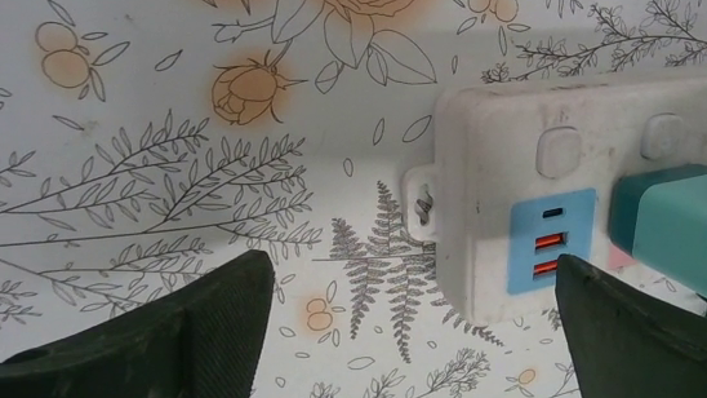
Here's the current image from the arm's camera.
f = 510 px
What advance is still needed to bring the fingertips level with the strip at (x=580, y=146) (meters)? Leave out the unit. 0.034
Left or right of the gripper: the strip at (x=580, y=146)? right
